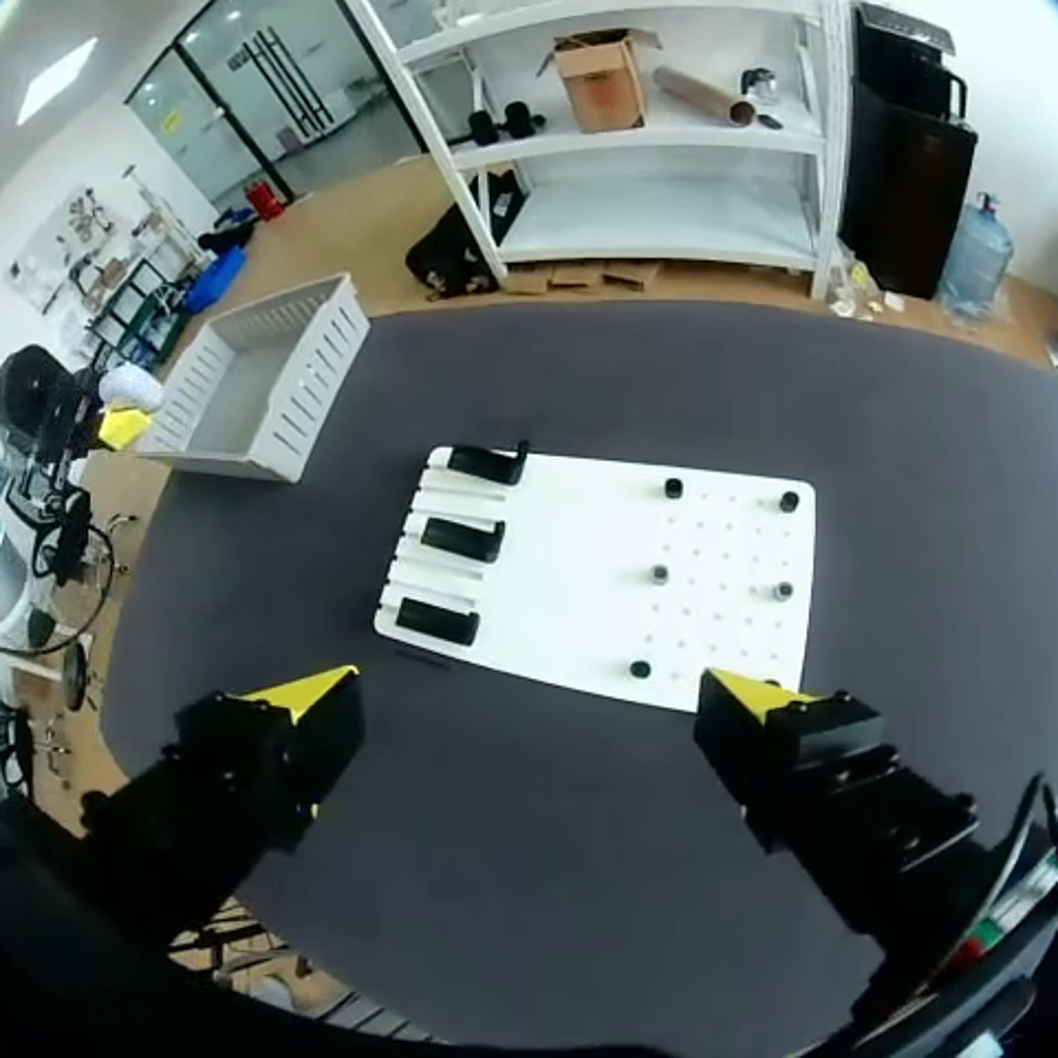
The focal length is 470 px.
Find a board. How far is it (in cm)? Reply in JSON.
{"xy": [605, 627], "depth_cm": 28.7}
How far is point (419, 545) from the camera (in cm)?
34.8
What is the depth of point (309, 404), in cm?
43.0
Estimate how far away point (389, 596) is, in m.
0.339
